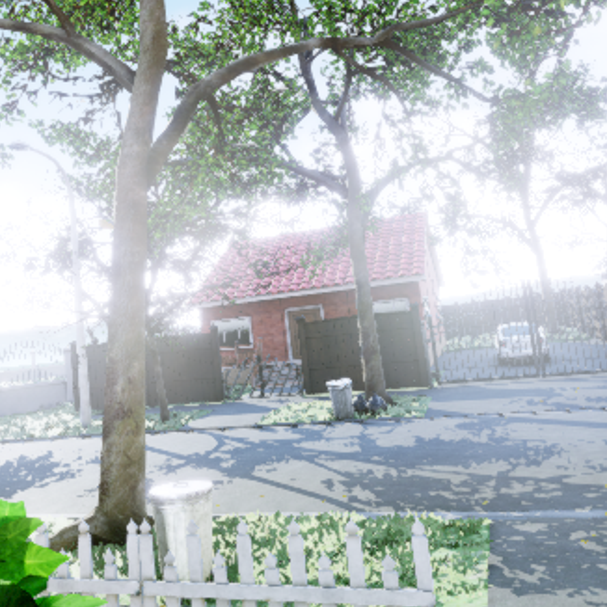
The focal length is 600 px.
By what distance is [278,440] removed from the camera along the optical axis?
14.0 meters

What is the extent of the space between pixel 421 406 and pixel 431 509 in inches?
304

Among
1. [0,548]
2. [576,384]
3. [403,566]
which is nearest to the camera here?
[0,548]

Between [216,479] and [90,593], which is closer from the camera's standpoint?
[90,593]

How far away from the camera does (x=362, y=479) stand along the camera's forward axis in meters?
9.99

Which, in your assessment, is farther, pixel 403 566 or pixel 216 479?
pixel 216 479

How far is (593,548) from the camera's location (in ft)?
20.9

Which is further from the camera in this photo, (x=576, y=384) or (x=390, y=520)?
(x=576, y=384)

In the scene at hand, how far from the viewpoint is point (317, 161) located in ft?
75.5

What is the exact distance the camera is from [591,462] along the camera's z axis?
9579 mm

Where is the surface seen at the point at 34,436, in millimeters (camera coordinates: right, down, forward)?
(-8236, 3971, 18382)

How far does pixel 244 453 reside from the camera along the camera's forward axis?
12924mm

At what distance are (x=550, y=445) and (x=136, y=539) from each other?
8513 millimetres

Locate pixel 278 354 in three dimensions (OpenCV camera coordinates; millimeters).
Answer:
(-1149, 2110, 26321)

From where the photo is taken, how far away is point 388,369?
19.3m

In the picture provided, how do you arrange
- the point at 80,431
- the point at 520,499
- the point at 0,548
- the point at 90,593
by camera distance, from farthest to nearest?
the point at 80,431
the point at 520,499
the point at 90,593
the point at 0,548

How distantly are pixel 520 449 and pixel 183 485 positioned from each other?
6.64m

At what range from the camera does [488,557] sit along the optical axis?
633 centimetres

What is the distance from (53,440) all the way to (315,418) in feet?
26.3

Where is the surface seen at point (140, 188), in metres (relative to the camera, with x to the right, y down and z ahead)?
(-2.28, -1.62, 8.10)

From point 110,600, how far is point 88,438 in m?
14.0

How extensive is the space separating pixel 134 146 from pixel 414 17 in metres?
11.2

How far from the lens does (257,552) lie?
6.78 metres
